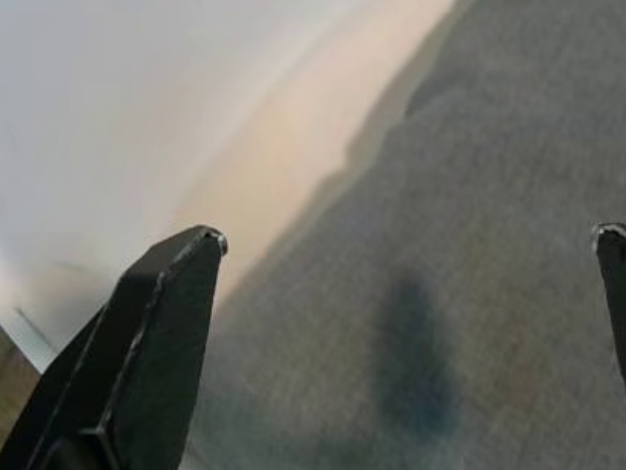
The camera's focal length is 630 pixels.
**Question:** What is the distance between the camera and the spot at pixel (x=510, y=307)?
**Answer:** Around 18.2 cm.

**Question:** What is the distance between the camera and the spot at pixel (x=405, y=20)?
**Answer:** Around 37.1 cm.

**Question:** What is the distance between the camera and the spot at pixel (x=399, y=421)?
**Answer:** Around 18.1 cm.

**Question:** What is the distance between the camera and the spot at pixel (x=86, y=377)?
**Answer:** Around 7.7 cm.

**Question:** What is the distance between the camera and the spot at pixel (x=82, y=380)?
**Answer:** Around 7.6 cm.

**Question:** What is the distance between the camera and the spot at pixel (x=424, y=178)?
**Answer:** Around 21.5 cm.

